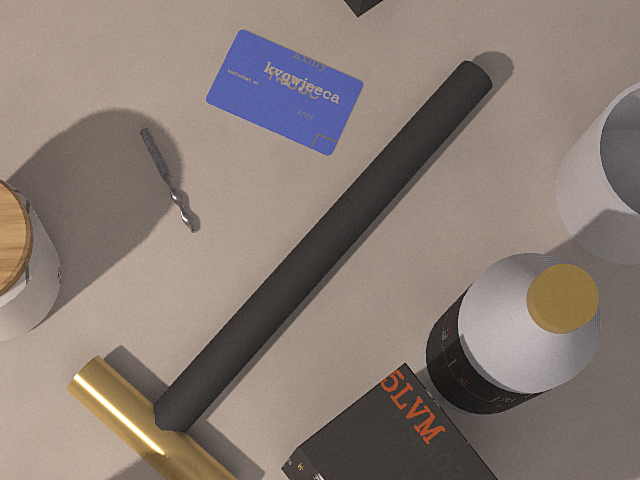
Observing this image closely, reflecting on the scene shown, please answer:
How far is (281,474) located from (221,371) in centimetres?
7.1

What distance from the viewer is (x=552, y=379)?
61.5 cm

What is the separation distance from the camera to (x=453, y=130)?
2.565 feet

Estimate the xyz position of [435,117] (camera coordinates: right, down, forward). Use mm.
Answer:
(70, -75, 771)

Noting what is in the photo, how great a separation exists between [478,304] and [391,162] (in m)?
0.17

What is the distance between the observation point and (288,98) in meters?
0.79

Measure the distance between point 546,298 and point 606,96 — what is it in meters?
0.28

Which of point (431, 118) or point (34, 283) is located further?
point (431, 118)

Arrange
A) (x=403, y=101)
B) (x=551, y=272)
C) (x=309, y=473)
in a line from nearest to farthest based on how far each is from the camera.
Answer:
(x=551, y=272)
(x=309, y=473)
(x=403, y=101)

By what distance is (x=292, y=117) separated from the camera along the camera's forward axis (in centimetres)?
79.0

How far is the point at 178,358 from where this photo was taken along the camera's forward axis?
751 millimetres

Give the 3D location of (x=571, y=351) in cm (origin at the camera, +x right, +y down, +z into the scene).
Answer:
(12.0, 5.3, 60.3)

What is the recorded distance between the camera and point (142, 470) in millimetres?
734

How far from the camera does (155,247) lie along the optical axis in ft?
2.51

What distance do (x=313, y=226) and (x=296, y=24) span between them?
13.3cm

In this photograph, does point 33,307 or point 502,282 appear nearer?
point 502,282

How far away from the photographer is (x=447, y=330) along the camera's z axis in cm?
67.5

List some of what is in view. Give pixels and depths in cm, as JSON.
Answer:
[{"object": "card", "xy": [284, 92], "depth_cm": 79.4}, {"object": "hammer", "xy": [272, 298], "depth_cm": 73.8}]
